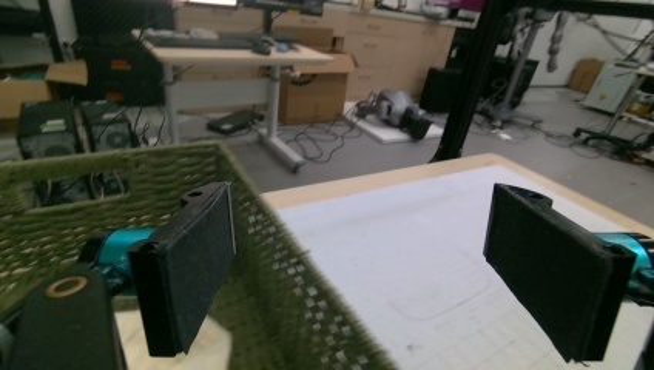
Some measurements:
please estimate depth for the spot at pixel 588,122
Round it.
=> 146in
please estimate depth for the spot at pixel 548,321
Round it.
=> 3in
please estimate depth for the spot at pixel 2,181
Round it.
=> 11in
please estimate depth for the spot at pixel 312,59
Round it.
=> 62in
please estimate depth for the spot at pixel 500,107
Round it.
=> 128in
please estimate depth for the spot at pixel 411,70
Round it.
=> 128in
